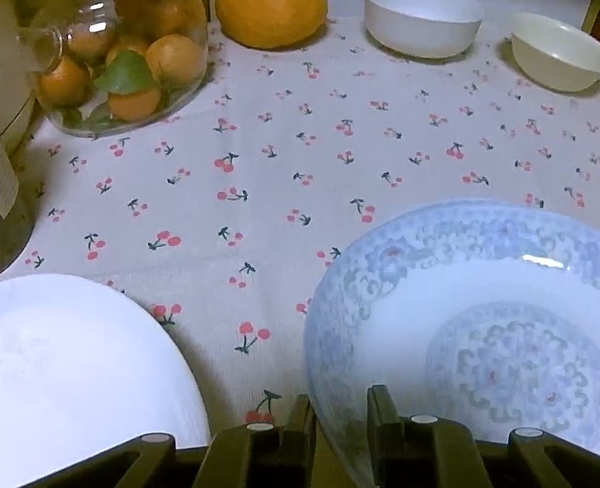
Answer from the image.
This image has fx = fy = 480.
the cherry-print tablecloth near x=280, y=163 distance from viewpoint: 11.2 inches
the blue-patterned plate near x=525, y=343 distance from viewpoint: 7.4 inches
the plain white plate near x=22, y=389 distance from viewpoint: 7.2 inches
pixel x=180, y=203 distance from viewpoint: 10.2 inches
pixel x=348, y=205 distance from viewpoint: 10.3 inches
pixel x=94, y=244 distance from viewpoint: 9.5 inches
